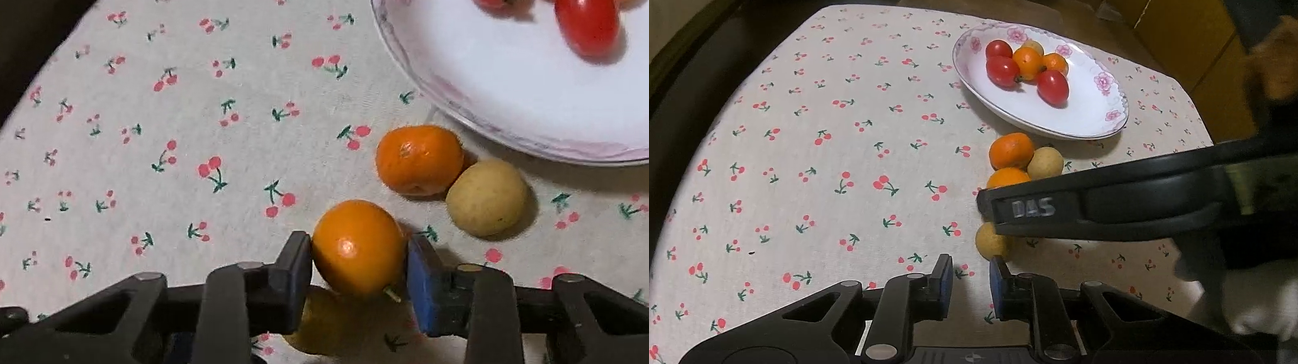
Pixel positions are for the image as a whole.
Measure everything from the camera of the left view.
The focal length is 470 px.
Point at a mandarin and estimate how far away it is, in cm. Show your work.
Position in the image: (418, 159)
Edge pixels: (375, 162), (466, 162)
Span in pixels = 466 - 375 = 91 px
Physical span: about 3.5 cm
Depth = focal length * physical span / span in pixels = 470 * 3.5 / 91 = 18.1 cm
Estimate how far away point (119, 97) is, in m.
0.250
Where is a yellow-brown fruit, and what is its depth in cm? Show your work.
Position in the image: (488, 205)
Edge pixels: (464, 231), (515, 167)
Span in pixels = sqrt((515 - 464)^2 + (231 - 167)^2) = 82 px
Physical span: about 3.0 cm
Depth = focal length * physical span / span in pixels = 470 * 3.0 / 82 = 17.2 cm
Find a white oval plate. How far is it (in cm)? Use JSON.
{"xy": [510, 89], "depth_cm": 19.9}
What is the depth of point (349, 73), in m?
0.226
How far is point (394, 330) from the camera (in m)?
0.169
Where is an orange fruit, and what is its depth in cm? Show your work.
Position in the image: (358, 247)
Edge pixels: (354, 296), (362, 199)
Span in pixels = sqrt((362 - 354)^2 + (296 - 199)^2) = 97 px
Physical span: about 3.0 cm
Depth = focal length * physical span / span in pixels = 470 * 3.0 / 97 = 14.5 cm
